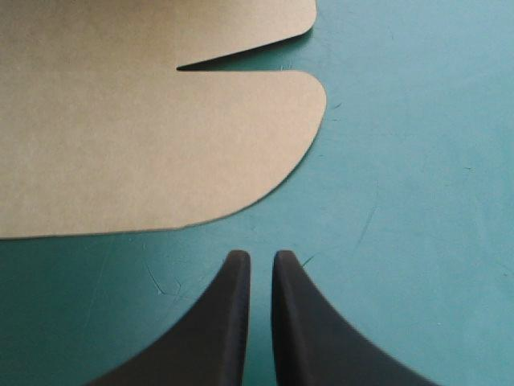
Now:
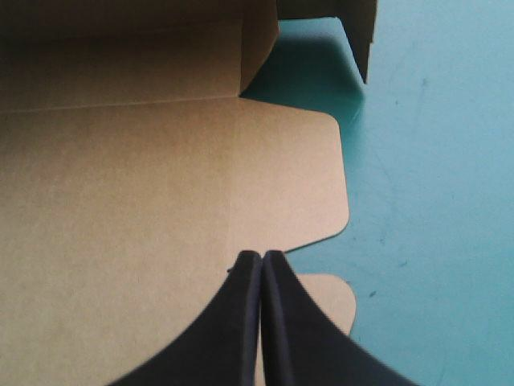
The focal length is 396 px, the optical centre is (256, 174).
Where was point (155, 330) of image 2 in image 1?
[40, 189]
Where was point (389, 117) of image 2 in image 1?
out of view
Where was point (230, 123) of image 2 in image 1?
out of view
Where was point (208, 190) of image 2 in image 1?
[105, 31]
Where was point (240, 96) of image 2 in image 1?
out of view
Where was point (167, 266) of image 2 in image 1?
[54, 118]
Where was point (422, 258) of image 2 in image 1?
[357, 100]
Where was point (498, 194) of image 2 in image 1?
[440, 33]
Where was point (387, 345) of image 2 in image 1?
[318, 188]
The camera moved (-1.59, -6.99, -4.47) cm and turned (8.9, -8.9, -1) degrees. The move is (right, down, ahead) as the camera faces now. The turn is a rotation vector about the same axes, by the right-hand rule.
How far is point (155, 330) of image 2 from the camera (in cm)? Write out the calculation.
In image 1: (40, 189)
Lens distortion: small
With the camera's turn undone = (40, 189) rotated by (-8.9, 8.9, 1) degrees = (111, 245)
Disparity in y = 245 - 330 = -85 px
Pixels from centre = 245 - 174 = 71 px
Depth = (focal length * move down - pixels from centre * move ahead) / disparity = (396 * (-6.99) - 71 * (-4.47)) / (-85) = (-2768.04 - (-317.37)) / (-85) = -2450.67 / (-85) = 28.8 cm
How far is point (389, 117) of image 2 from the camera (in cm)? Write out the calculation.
In image 1: out of view, so can't triangulate
Depth by eye: about 36.6 cm
